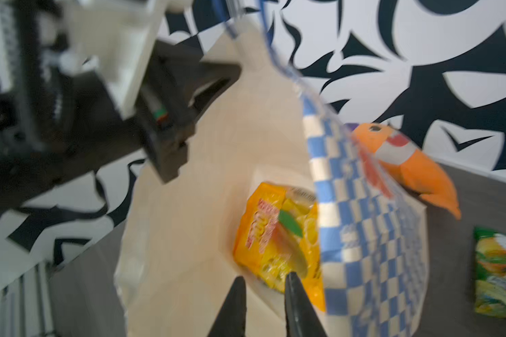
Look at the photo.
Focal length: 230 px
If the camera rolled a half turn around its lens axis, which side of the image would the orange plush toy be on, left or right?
left
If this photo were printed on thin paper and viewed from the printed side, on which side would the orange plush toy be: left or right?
right
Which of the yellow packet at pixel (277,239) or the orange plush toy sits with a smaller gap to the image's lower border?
the yellow packet
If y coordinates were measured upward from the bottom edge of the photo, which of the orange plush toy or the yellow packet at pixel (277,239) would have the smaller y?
the yellow packet
